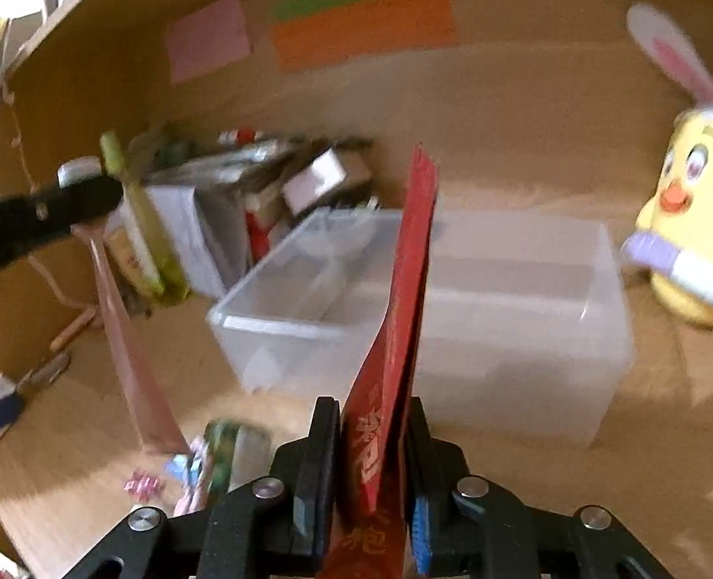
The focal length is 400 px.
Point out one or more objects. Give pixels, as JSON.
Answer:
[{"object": "clear bin", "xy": [502, 295]}]

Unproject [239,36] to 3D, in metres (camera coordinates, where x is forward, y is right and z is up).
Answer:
(0.406, -0.142, 0.310)

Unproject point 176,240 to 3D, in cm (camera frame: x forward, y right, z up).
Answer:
(42.1, -20.2, 5.7)

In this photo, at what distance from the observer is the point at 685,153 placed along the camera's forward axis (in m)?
0.214

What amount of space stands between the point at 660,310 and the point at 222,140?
0.533m

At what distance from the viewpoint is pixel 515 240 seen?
0.308m

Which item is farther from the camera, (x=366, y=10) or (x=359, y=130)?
(x=359, y=130)

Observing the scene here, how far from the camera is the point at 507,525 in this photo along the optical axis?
60 mm

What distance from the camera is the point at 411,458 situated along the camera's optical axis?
86 mm

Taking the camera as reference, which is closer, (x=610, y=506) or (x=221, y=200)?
(x=610, y=506)

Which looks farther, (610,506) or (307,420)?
(307,420)

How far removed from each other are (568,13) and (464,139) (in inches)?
6.92

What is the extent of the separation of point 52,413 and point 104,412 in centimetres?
8.6

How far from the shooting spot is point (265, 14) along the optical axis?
0.380 m

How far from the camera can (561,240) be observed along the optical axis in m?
0.291

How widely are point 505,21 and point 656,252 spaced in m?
0.246

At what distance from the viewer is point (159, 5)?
0.381m

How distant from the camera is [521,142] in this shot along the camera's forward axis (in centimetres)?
36.1
